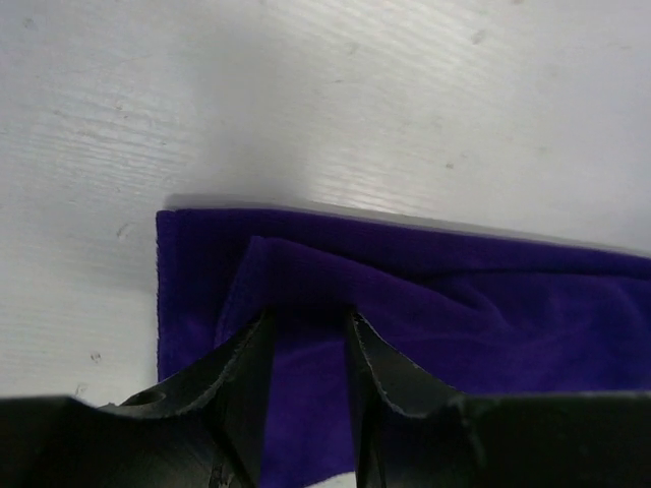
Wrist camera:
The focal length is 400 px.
What distance is pixel [350, 280] from the camera at? 15.8 cm
Can you tell me which is farther away, pixel [160, 134] or pixel [507, 192]? Pixel [507, 192]
Compare the depth of pixel [214, 401] and pixel [366, 82]; which is closer to the camera? Pixel [214, 401]
